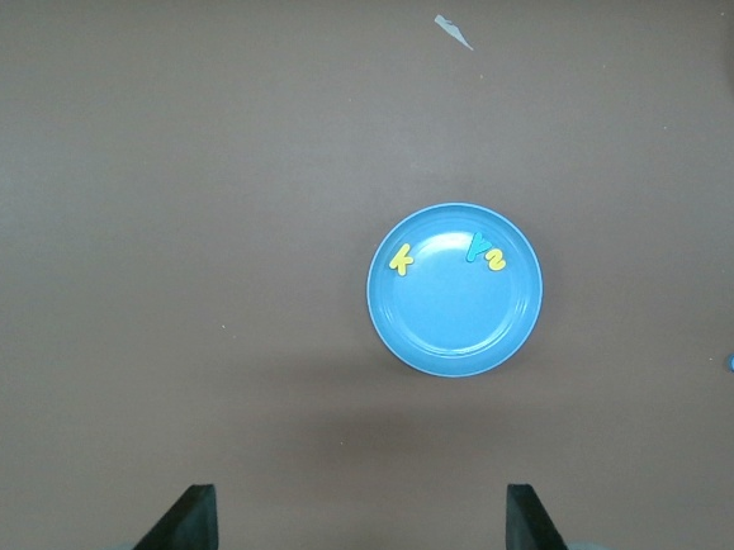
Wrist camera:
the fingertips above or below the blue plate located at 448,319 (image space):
below
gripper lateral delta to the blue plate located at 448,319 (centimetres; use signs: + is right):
7.2
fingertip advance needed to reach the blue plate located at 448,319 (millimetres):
411
